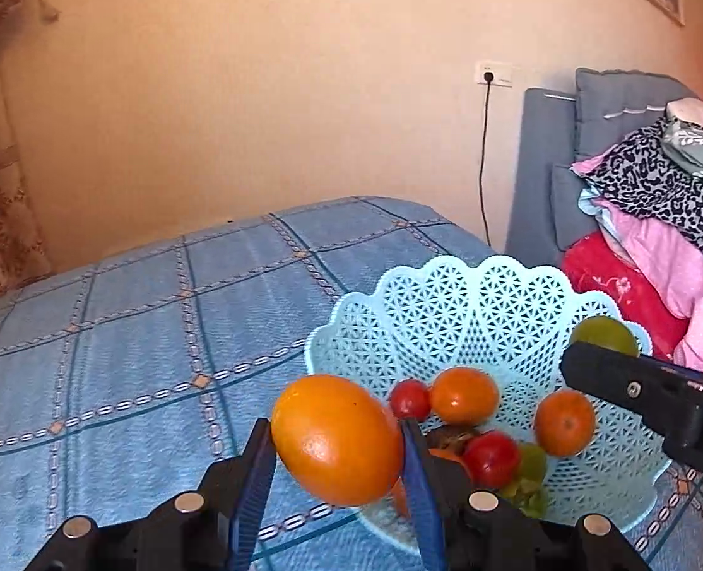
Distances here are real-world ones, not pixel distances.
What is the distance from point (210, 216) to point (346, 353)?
0.991 m

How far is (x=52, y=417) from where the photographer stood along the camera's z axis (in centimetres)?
22.3

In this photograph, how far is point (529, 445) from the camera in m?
0.177

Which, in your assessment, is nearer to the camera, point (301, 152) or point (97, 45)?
point (97, 45)

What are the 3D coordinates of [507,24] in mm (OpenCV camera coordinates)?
(579, -986, 1122)

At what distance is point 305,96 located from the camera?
3.414 feet

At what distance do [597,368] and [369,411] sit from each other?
8.6cm

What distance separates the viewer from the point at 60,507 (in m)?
0.165

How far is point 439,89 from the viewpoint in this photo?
118.0 centimetres

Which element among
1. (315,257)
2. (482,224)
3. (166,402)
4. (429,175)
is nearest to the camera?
(166,402)

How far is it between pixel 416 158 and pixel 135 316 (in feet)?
3.748

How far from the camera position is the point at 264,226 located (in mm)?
486

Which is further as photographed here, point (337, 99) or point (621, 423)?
point (337, 99)

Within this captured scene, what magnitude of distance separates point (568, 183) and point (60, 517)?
157.7 cm

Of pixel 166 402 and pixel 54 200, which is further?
pixel 54 200

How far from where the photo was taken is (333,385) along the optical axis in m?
0.111

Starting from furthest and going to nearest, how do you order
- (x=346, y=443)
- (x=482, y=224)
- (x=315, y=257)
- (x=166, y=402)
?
(x=482, y=224)
(x=315, y=257)
(x=166, y=402)
(x=346, y=443)

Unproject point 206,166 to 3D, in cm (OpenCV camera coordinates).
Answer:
(-41.2, -35.2, 102.7)

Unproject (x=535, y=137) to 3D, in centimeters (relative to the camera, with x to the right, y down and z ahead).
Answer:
(72.3, -59.8, 133.5)

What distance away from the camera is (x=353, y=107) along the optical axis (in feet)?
3.648

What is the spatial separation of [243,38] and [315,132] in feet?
1.208

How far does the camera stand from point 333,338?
236 mm

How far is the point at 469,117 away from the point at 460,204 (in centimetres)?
34.5
